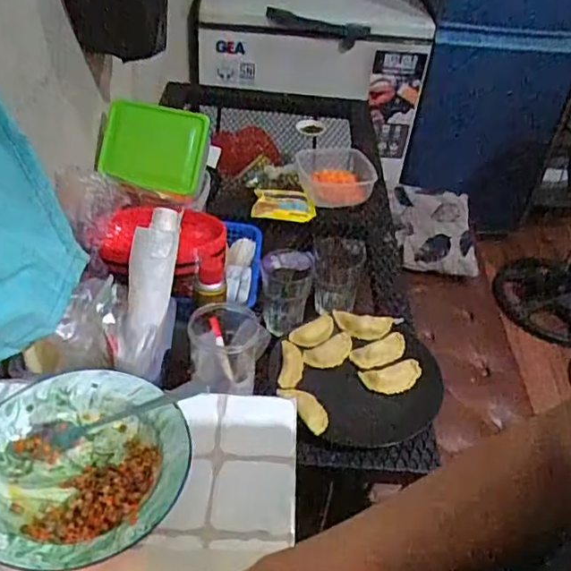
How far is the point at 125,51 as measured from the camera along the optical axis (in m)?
1.002

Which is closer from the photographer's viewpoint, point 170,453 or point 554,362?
point 170,453

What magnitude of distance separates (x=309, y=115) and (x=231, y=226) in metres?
0.606

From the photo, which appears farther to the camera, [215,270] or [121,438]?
[215,270]

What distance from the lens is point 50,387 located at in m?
0.636

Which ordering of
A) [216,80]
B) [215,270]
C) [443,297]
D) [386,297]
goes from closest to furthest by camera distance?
[215,270]
[386,297]
[443,297]
[216,80]

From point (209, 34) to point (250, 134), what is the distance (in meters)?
0.495

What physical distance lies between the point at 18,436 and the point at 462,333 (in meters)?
1.097

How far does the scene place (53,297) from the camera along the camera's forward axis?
69.9 centimetres

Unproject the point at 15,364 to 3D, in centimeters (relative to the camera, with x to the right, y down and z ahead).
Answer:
(-32.0, 9.4, 70.0)

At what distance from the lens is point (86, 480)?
0.575 metres

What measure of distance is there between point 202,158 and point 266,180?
0.210 metres

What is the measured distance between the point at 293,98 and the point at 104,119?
652 mm

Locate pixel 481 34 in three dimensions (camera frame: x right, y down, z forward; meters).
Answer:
(0.640, -0.818, 1.921)

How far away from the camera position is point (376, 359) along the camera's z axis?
929 mm

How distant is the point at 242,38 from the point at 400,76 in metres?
0.547

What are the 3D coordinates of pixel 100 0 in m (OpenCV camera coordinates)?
(-0.275, -0.424, 0.877)

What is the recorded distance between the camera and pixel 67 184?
0.856 meters

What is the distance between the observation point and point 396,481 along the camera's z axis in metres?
0.817

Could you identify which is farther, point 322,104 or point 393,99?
point 393,99

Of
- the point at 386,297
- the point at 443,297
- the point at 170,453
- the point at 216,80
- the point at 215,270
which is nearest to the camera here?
the point at 170,453

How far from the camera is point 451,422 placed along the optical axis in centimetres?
121.9

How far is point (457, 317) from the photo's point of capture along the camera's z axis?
4.800 feet
